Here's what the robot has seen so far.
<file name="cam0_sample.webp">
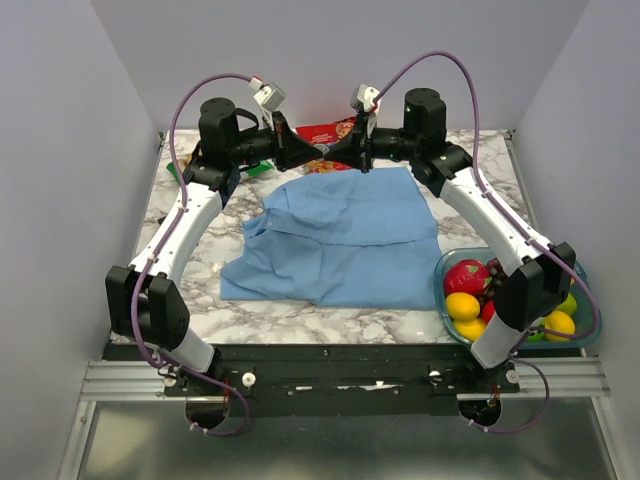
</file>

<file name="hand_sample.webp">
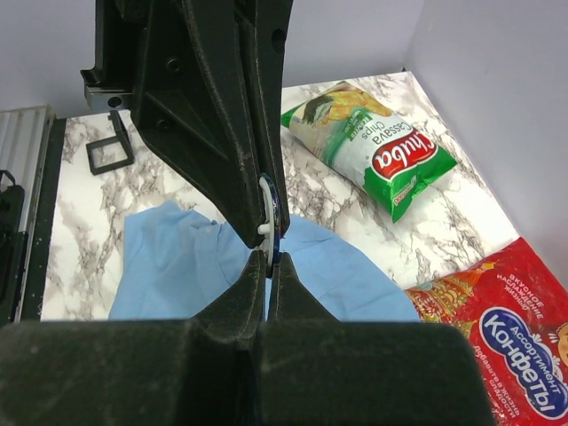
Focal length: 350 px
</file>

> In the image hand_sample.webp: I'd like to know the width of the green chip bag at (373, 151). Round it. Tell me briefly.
13 centimetres, roughly.
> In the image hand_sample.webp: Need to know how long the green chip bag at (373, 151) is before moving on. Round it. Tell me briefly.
23 centimetres or so.
